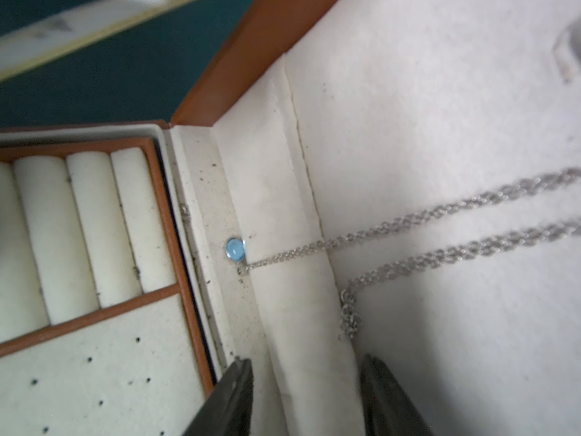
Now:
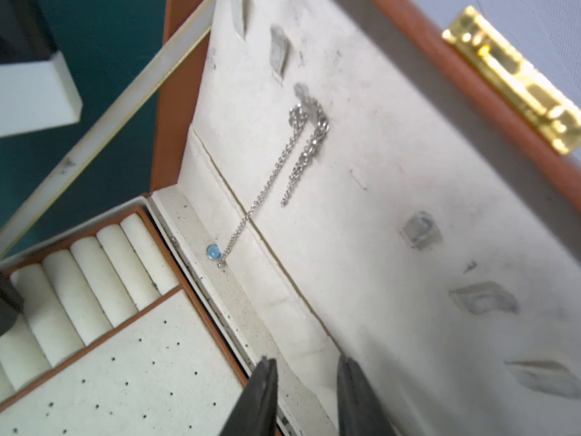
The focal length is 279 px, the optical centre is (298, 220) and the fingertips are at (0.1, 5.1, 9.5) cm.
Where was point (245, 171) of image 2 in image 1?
[355, 178]
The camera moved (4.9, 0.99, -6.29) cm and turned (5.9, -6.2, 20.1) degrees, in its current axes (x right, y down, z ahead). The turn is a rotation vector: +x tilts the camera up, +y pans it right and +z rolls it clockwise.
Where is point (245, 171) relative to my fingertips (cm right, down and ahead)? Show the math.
In image 1: (355, 178)
Lens distortion: small
Corrected for the turn = (355, 178) rotated by (-5.9, 6.2, -20.1) degrees = (372, 183)
Shift in x = 372 - 245 = 127 px
Pixels from centre = 372 - 298 = 74 px
Depth = (focal length * move right - pixels from centre * move ahead) / shift = (279 * 4.9 - 74 * (-6.29)) / 127 = (1367.1 - (-465.46)) / 127 = 1832.56 / 127 = 14.4 cm
Right of the camera ≈ -2.8 cm
Down from the camera ≈ -2.4 cm
From the fingertips = (right, down, depth) - fingertips = (-2.8, -2.4, 14.4) - (0.1, 5.1, 9.5) = (-2.9, -7.5, 4.9) cm
If I closed now, would that point be between the fingertips? no
